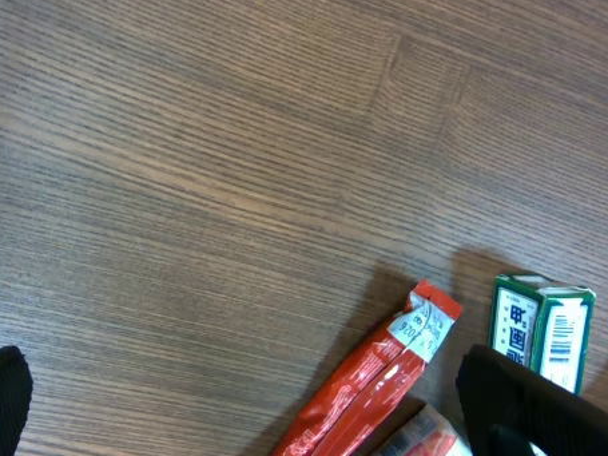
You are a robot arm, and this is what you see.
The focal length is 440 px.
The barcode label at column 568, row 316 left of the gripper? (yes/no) No.
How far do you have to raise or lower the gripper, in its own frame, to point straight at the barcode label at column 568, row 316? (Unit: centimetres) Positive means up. -5
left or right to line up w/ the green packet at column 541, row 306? right
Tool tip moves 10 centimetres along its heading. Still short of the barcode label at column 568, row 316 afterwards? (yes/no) No.
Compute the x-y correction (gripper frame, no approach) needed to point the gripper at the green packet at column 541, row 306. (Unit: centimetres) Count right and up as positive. 13, -4
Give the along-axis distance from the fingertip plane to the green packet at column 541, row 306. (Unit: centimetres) 8
